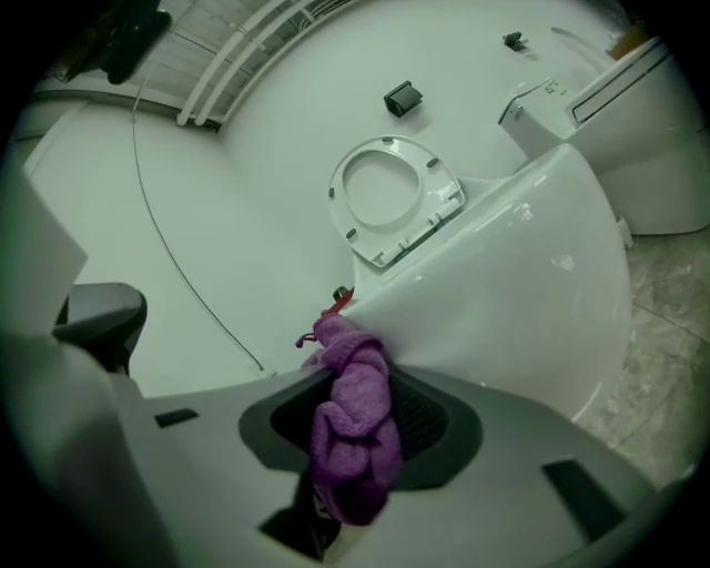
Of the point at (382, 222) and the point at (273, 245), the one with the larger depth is the point at (273, 245).
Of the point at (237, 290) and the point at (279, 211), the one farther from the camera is the point at (279, 211).
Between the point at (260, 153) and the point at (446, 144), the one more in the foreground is the point at (446, 144).
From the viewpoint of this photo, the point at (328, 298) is 39.4 in away.
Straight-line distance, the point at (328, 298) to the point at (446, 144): 41.9 in.
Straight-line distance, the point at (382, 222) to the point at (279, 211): 35.2 in.
